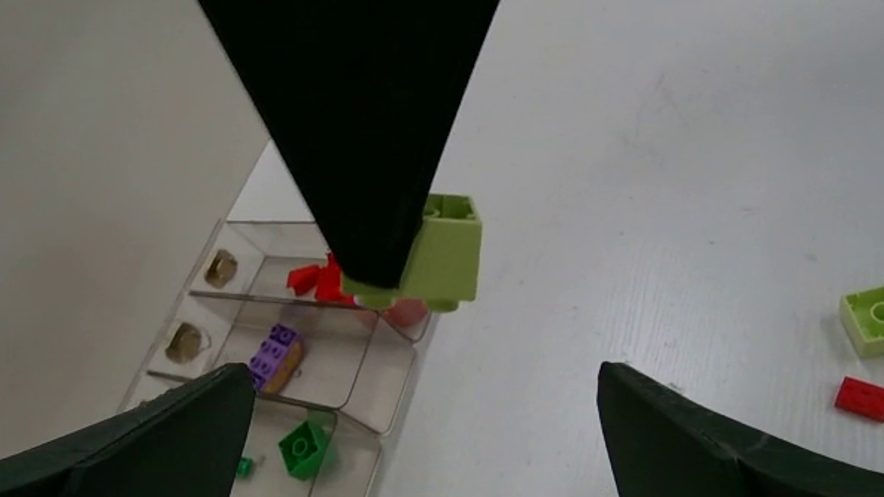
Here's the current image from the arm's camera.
Trimming the picture strip by strip from its bottom, does the green brick seen at (x=877, y=315) survive longer than the tiny red lego seen at (x=860, y=397)?
yes

If I drag the yellow-green lego seen at (x=440, y=275) straight away from the tiny red lego seen at (x=860, y=397), which way does it move in the image, left or right?
left

To guard the yellow-green lego seen at (x=440, y=275) against a sideways collision with the tiny red lego seen at (x=860, y=397), on which side of the yellow-green lego seen at (x=440, y=275) should a bumper go, left or right?
right

If the green brick seen at (x=877, y=315) gets towed away from the middle of the image, which side goes first, right or left?
right

